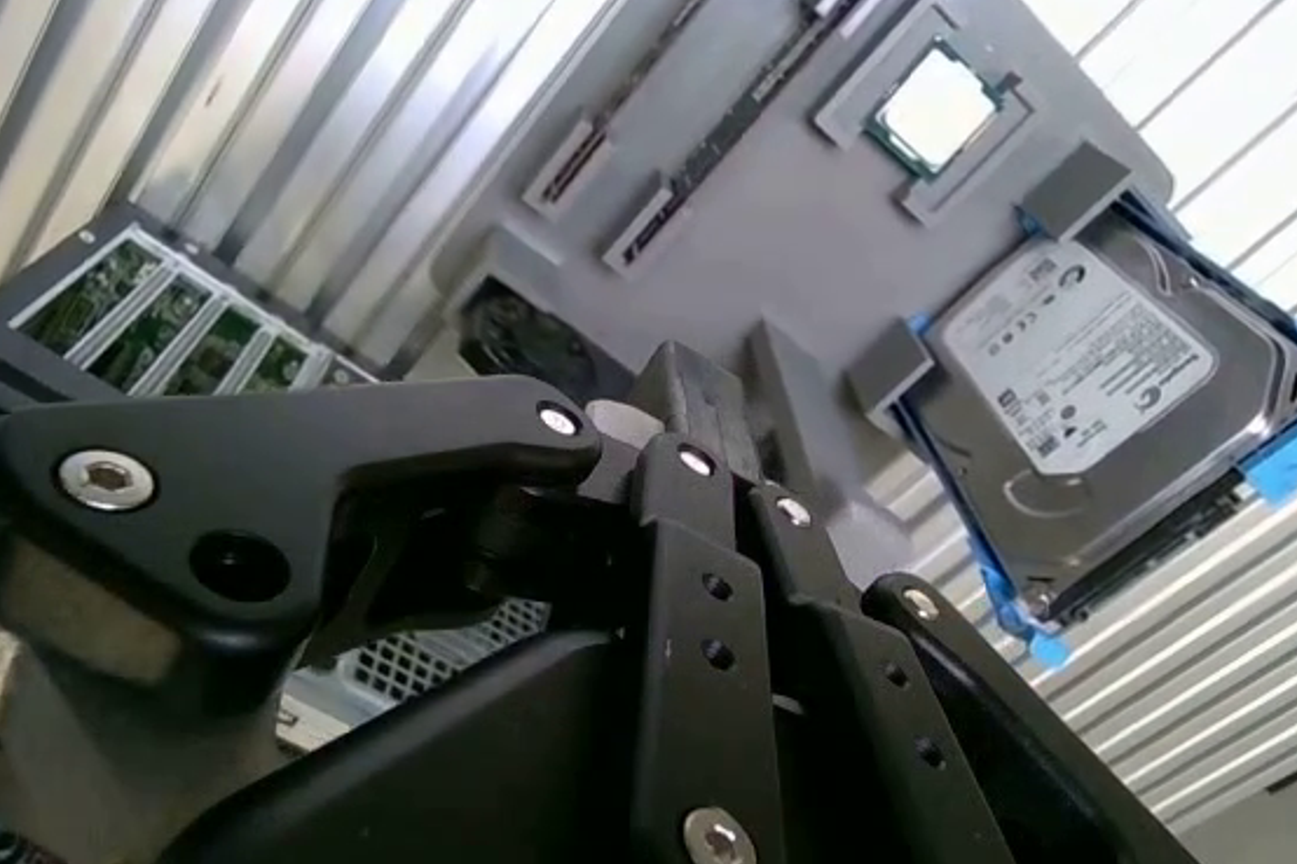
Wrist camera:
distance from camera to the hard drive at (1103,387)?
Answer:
Estimated at 28.8 cm.
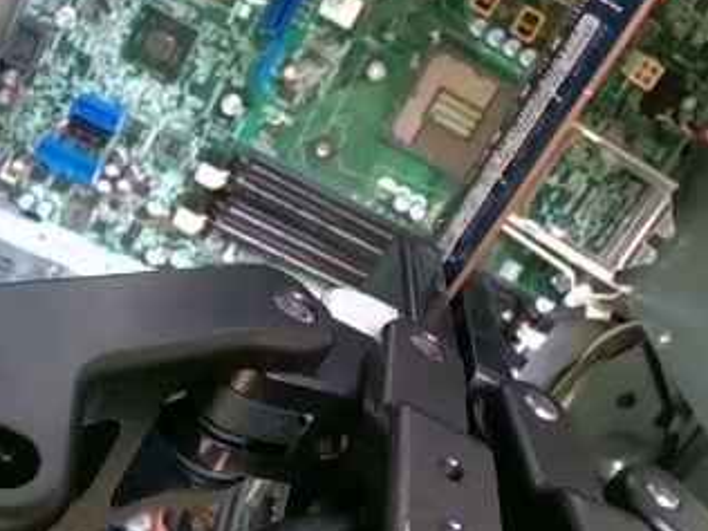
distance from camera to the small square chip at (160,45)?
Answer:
Estimated at 32.8 cm.
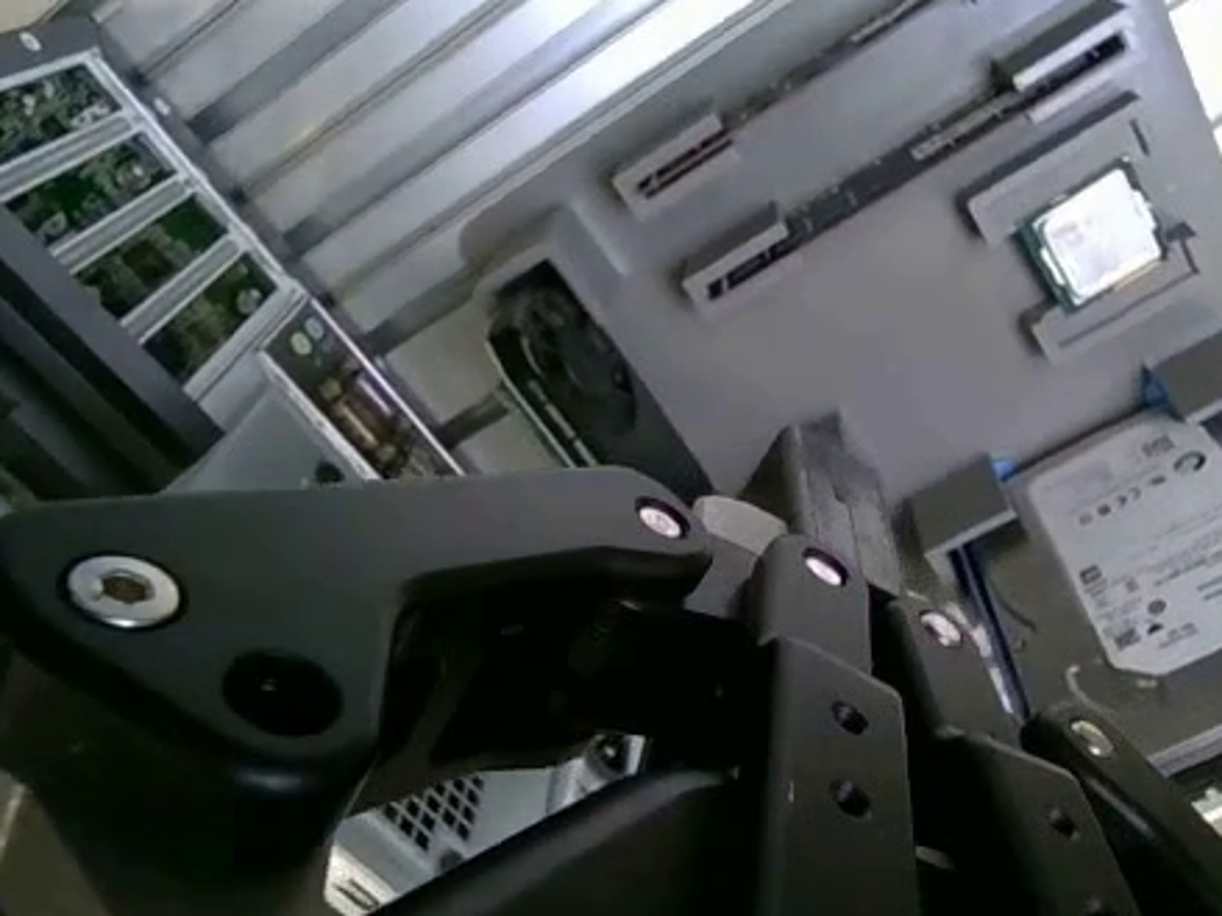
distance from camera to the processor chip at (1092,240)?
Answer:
Estimated at 33.7 cm.
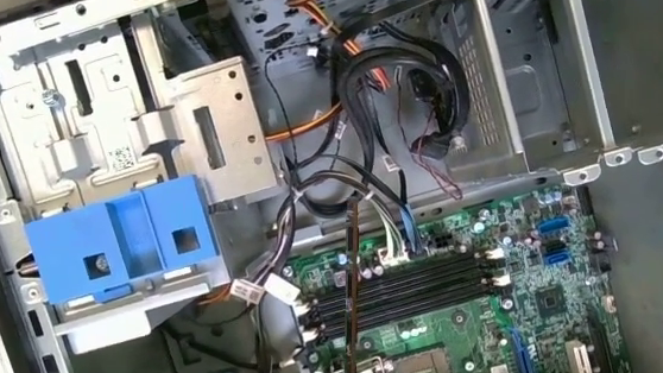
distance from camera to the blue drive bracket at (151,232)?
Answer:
Estimated at 20.8 cm.
